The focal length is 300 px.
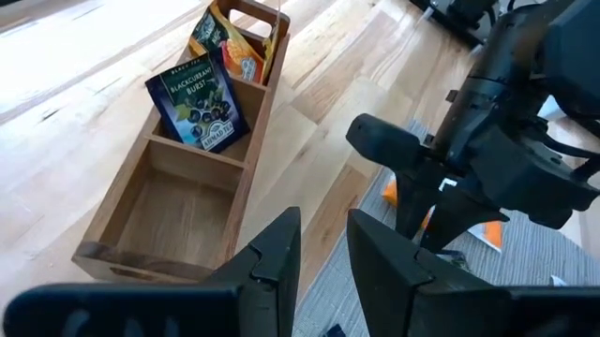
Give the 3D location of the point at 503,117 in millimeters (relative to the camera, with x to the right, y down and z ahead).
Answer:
(141, -38, 210)

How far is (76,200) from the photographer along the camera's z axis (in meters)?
0.21

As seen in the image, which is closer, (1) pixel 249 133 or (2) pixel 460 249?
(1) pixel 249 133

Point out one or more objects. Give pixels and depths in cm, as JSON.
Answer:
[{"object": "black sachet", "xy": [200, 98], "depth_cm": 22.6}, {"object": "wooden box", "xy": [178, 206], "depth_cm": 22.6}]

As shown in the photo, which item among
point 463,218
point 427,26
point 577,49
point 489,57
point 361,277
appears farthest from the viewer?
point 427,26

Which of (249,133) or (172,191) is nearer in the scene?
(172,191)

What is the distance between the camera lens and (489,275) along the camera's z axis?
0.30m

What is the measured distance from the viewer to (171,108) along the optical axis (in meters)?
0.21

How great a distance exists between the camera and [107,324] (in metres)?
0.04

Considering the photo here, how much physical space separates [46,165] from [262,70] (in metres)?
0.18

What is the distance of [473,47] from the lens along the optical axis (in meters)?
0.53

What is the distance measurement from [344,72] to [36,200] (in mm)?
322

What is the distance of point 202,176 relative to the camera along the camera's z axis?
226 millimetres

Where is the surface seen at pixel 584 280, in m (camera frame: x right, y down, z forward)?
(0.327, 0.127, 0.349)

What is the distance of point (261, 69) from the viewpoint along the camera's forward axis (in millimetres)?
279

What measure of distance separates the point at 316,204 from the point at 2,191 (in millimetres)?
223

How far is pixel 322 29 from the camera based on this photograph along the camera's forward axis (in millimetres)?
404

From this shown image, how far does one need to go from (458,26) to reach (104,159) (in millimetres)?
559
